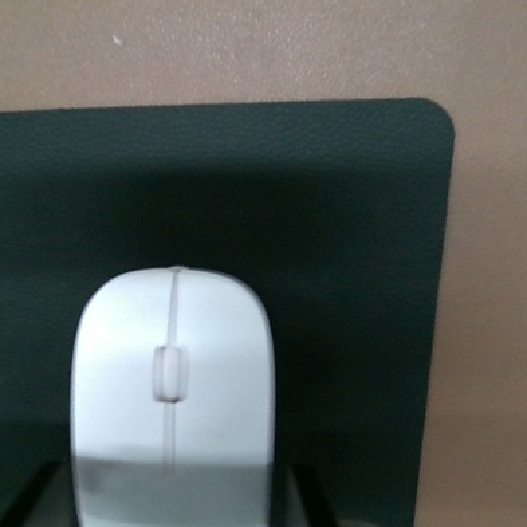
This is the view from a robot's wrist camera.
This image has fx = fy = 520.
**Question:** Report the white mouse at (173, 350)'s offset above or below the gripper's aim line in the gripper's frame. Answer in a sentence.
**Answer:** Offset is 2 inches up.

